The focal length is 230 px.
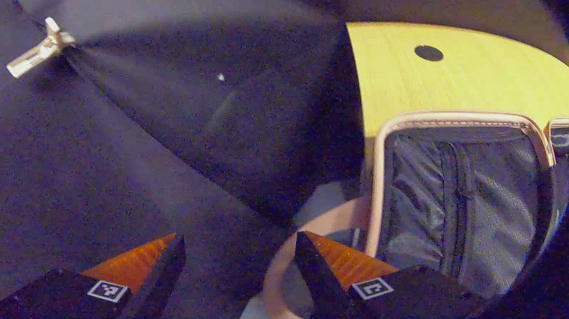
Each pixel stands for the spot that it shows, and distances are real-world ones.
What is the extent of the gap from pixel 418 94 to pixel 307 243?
25.7cm

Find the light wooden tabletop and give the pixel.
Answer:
(469, 80)

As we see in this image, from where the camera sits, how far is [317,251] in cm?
12.5

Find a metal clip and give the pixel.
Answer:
(39, 53)

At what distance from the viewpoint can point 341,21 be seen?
0.383m

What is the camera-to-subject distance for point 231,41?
0.326 metres

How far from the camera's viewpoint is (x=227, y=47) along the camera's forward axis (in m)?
0.329

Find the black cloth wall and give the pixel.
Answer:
(123, 110)

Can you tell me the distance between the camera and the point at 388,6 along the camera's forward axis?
331 mm

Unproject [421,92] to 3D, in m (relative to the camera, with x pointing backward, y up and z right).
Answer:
(-0.264, 0.093, 0.191)

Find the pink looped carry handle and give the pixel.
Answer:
(297, 274)

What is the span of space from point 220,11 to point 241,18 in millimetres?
40

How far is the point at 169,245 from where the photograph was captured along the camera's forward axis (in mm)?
115

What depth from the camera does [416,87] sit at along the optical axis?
0.270 metres

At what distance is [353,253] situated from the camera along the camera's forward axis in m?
0.119

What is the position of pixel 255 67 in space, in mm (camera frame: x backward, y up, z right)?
(-389, 188, -49)

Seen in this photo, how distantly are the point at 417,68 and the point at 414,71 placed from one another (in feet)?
0.038
